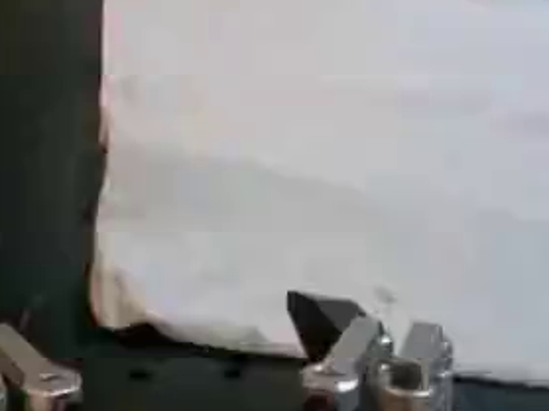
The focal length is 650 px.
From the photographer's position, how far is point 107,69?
0.363 metres

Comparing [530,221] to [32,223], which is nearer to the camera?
[32,223]

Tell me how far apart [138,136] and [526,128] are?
28.5cm

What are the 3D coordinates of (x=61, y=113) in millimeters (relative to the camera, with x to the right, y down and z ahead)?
(-111, -48, 324)

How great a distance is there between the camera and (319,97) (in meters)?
0.416

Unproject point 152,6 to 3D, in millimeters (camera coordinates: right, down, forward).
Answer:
(-84, -137, 433)

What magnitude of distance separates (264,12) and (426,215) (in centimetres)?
20.6

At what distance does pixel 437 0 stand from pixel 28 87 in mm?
402

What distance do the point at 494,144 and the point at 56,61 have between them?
0.284m

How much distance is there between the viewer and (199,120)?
0.351m

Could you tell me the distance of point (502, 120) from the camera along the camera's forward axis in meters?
0.479

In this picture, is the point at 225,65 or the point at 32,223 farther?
the point at 225,65

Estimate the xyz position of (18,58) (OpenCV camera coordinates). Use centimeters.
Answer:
(-14.5, -8.4, 34.7)

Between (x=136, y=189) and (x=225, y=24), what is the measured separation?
0.190 meters

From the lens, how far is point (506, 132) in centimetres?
47.0

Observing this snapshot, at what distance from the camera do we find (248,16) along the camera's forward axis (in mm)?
467

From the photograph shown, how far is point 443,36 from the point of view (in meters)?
0.550

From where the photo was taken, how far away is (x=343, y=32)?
0.498 meters

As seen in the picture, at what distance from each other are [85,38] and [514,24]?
40.1 centimetres

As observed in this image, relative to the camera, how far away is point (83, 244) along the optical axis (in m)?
0.266
